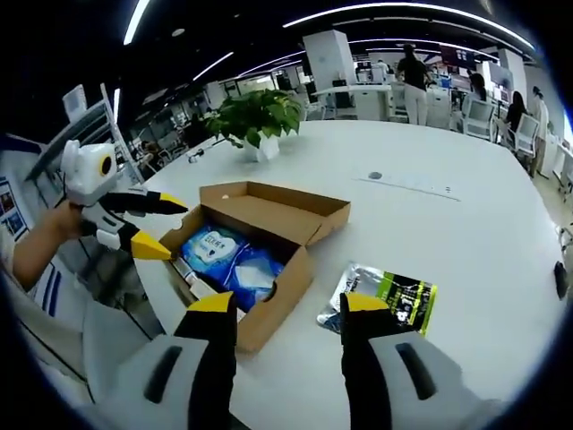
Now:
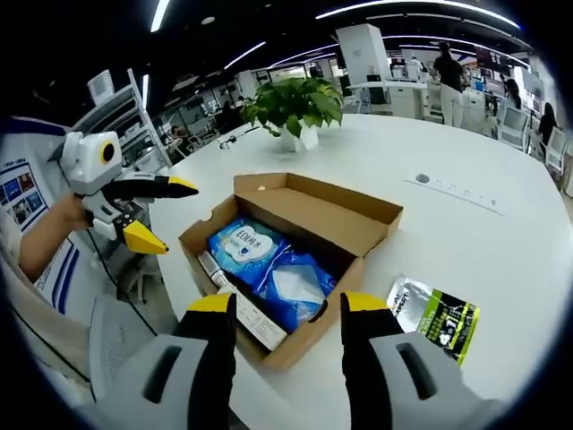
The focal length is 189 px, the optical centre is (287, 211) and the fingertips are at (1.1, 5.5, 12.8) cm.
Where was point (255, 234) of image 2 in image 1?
[220, 237]
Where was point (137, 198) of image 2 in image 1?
[129, 211]
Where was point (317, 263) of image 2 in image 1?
[270, 256]
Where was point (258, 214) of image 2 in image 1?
[222, 220]
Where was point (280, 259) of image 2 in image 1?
[241, 256]
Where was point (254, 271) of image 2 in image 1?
[220, 269]
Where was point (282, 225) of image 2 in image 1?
[243, 227]
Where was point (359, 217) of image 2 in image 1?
[307, 214]
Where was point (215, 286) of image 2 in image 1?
[188, 285]
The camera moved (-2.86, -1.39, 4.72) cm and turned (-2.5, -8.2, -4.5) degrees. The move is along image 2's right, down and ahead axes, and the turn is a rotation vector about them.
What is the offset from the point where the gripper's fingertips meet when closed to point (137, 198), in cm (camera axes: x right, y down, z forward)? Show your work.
In image 1: (129, 211)
Lens distortion: too large to triangulate
Depth by eye ~ 20.4 cm
Right of the camera ~ -21.2 cm
Down from the camera ~ -1.9 cm
Offset = (right, down, depth) - fingertips = (-21.2, -1.9, 20.4) - (1.1, 5.5, 12.8) = (-22.3, -7.4, 7.6) cm
Is that point where the fingertips would close? no
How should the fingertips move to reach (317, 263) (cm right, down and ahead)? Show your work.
In image 1: (270, 256)
Lens distortion: too large to triangulate
Depth by eye ~ 24.1 cm
Right of the camera ~ 3.9 cm
Down from the camera ~ 6.9 cm
Offset = (right, down, depth) - fingertips = (3.9, 6.9, 24.1) - (1.1, 5.5, 12.8) = (2.8, 1.4, 11.3) cm
Is that point where the fingertips would close? no
